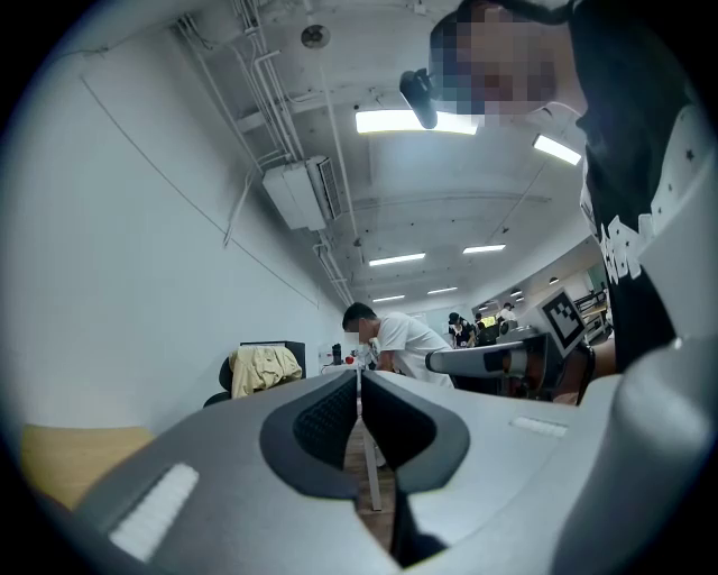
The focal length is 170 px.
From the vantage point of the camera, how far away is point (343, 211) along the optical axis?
283.1 centimetres

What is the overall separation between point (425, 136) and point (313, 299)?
3320 millimetres

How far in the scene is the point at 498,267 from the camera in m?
5.608

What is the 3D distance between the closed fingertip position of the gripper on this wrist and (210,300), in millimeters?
1413

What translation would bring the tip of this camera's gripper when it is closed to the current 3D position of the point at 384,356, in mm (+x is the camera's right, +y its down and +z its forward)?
(142, 368, 870)

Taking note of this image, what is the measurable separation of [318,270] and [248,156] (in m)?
2.835

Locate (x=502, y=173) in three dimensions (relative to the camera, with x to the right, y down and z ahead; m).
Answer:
(2.459, -1.955, 2.100)

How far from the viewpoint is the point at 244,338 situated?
129.9 cm

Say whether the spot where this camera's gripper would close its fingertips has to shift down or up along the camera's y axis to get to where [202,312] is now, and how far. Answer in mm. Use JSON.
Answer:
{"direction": "down", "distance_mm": 126}

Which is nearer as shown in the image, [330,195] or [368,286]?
[330,195]

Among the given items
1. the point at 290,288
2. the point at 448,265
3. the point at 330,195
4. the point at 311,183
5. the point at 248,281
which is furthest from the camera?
the point at 448,265

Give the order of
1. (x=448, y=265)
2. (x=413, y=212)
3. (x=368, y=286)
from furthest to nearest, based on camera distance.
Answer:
(x=368, y=286), (x=448, y=265), (x=413, y=212)

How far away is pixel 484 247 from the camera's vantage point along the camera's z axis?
125.93 inches

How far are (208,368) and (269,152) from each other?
224.4cm

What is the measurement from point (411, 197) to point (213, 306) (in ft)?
9.830

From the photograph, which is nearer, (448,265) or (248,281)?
(248,281)

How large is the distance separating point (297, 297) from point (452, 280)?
595.4 centimetres

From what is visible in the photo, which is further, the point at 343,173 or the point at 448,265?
the point at 448,265

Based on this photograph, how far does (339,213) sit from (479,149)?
2.303 meters

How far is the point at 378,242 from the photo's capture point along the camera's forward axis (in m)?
4.115

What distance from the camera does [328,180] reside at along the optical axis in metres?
1.728

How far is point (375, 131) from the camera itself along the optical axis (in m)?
1.196

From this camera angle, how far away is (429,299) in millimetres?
6043

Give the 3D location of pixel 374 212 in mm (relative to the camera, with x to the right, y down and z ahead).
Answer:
(291, -1459, 3199)

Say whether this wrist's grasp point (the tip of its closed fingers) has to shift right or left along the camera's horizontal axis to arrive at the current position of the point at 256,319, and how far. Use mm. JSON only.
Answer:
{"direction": "left", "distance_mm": 1031}

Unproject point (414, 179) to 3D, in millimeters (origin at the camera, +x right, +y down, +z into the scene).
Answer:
(857, -1675, 2330)

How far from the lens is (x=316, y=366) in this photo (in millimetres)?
2923
